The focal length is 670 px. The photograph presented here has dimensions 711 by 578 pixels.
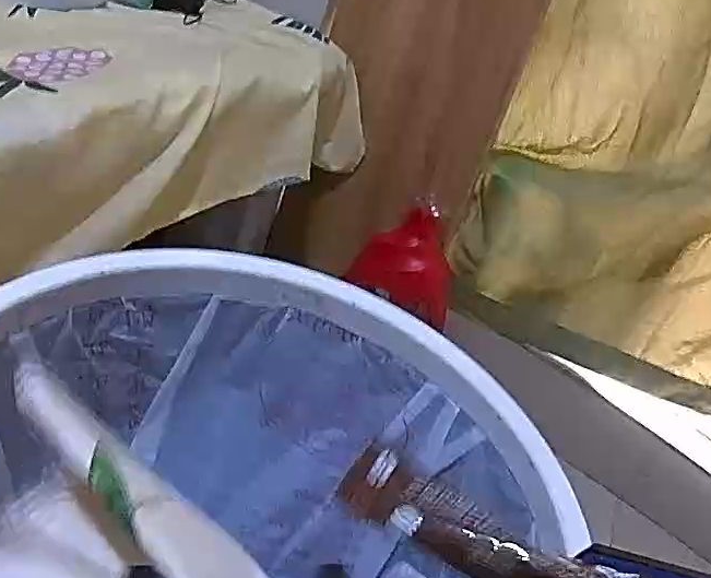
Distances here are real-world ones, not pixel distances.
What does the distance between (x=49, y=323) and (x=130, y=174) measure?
0.452 m

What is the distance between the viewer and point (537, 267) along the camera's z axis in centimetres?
100.2

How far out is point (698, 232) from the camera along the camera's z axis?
930 mm

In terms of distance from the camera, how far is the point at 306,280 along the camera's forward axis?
288 mm

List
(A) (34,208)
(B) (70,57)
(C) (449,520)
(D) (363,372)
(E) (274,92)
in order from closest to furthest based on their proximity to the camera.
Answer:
1. (C) (449,520)
2. (D) (363,372)
3. (A) (34,208)
4. (B) (70,57)
5. (E) (274,92)

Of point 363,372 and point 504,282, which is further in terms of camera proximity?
point 504,282

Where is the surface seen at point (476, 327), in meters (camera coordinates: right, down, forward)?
(0.197, 0.058, 1.084)

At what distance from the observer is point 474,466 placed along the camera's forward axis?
26.6 centimetres

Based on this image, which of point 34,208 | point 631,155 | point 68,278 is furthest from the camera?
point 631,155

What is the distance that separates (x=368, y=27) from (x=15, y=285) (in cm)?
82.6

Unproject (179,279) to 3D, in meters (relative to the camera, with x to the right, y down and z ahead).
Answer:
(-0.072, -0.005, 0.273)

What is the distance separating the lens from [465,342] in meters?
1.094

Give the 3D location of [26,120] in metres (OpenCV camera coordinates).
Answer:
(-0.283, -0.161, 0.538)

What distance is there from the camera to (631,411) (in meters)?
1.037

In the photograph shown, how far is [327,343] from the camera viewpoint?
294 mm

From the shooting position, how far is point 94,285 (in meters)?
0.250

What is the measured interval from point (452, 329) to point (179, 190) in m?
0.529

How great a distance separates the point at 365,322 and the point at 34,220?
1.343ft

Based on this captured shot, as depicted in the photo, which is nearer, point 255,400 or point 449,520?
point 449,520

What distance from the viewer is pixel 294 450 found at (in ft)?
1.008

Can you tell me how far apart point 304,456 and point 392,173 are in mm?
759

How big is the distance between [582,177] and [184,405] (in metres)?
0.822

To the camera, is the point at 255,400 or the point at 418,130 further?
the point at 418,130
